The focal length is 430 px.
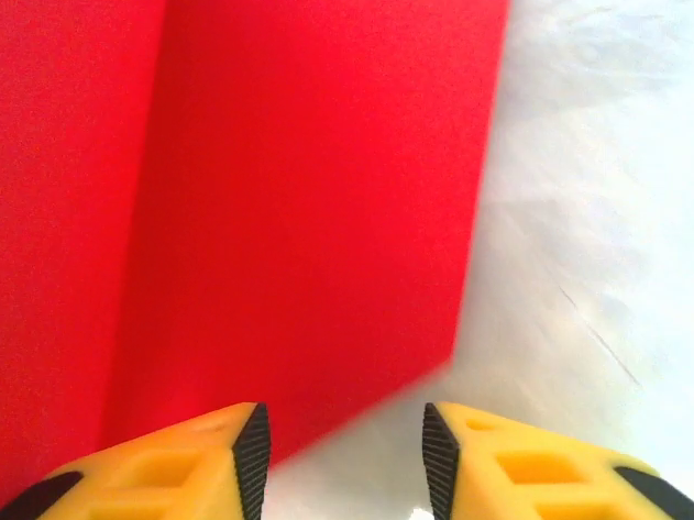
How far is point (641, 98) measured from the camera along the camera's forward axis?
8.4cm

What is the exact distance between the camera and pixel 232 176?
113mm

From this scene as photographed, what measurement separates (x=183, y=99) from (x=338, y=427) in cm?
9.4

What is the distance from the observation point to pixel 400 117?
3.89 inches

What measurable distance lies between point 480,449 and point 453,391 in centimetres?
2.7

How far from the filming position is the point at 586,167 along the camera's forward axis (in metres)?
0.087

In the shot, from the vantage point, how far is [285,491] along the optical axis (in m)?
0.108

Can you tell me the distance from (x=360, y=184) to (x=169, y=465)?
2.71 inches

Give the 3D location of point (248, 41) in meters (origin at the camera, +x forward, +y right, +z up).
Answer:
(0.109, -0.025, 0.056)

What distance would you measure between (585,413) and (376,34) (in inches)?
3.71

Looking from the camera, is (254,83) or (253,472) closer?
(253,472)

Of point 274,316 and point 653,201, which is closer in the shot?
point 653,201

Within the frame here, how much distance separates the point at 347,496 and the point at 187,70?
116 millimetres

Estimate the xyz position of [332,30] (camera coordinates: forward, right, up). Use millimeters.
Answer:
(103, -3, 55)

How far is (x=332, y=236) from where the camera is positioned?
0.104 metres

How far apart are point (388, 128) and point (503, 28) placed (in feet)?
0.102

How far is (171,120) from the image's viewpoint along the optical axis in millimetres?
116

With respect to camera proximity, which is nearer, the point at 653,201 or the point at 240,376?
the point at 653,201

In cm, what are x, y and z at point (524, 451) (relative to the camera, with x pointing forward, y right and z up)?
(7.0, 2.9, -3.1)

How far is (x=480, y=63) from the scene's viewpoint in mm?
93

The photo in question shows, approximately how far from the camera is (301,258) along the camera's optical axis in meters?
0.107
